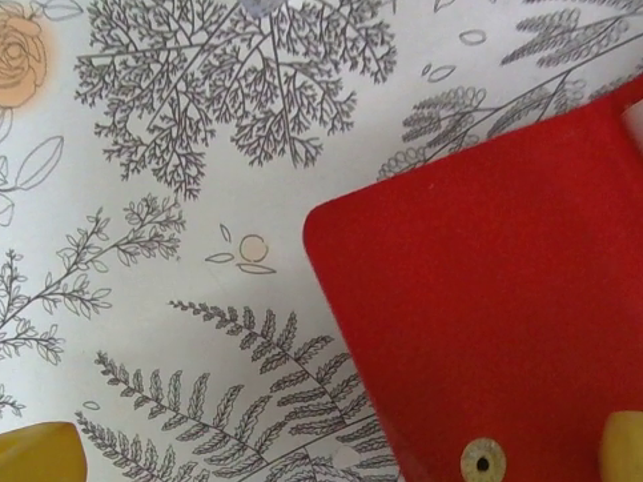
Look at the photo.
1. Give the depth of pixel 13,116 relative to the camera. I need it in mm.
About 148mm
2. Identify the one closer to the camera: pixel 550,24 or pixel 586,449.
Pixel 586,449
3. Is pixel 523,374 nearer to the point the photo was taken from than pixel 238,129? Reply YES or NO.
YES
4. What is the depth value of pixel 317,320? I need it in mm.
About 130mm
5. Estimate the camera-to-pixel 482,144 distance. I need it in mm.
About 102mm
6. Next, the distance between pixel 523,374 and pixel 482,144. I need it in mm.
About 45mm
